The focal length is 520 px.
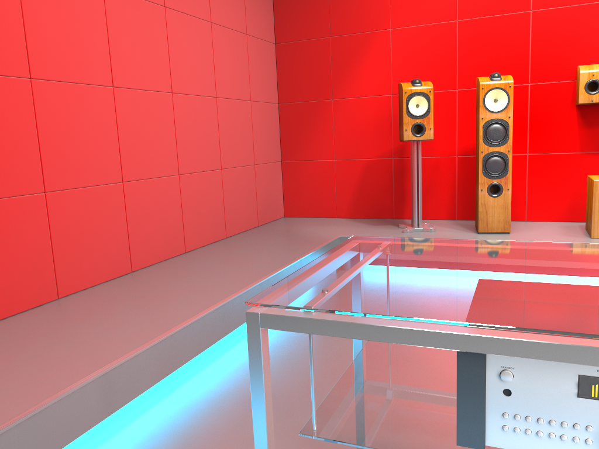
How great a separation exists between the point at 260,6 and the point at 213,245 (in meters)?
2.03

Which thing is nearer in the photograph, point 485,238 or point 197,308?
point 197,308

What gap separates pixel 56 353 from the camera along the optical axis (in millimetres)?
1772

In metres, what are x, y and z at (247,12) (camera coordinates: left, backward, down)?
(0.40, -3.99, -1.63)

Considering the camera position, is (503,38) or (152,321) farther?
(503,38)

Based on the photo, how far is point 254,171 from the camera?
13.6 feet

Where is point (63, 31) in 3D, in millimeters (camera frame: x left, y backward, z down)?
(1099, -2416, -900)

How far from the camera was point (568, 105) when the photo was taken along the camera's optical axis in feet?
12.0

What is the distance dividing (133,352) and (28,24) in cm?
152

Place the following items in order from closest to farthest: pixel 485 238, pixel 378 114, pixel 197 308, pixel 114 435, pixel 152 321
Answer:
pixel 114 435, pixel 152 321, pixel 197 308, pixel 485 238, pixel 378 114

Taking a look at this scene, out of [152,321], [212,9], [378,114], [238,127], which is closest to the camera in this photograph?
[152,321]

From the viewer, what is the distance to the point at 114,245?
2.75m

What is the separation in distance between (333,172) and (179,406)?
2.86 metres

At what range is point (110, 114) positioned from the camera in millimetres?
2703

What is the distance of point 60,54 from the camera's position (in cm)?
240

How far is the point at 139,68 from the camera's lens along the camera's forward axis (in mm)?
2894

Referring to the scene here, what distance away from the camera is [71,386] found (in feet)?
4.99

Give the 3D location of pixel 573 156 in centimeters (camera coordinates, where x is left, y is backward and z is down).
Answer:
(-195, -369, -48)

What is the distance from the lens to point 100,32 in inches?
103

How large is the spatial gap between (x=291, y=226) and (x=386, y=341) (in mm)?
3451

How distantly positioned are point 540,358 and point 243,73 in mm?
3632

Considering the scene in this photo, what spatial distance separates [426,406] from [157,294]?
1787 mm

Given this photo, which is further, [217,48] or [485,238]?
[217,48]
